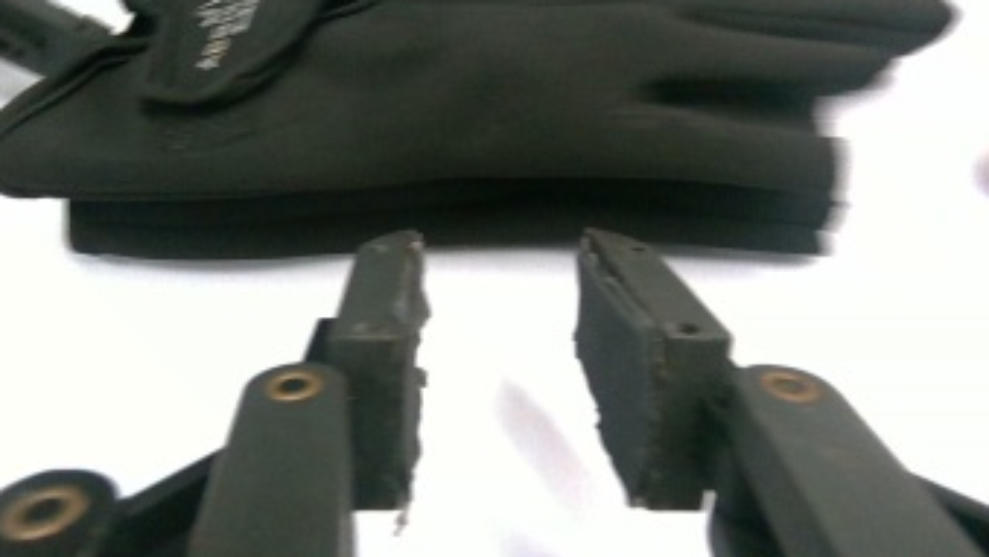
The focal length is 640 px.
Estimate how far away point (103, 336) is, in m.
0.147
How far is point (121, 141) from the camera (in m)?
0.154
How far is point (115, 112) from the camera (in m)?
0.160
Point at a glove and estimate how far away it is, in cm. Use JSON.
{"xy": [520, 94], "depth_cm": 14.2}
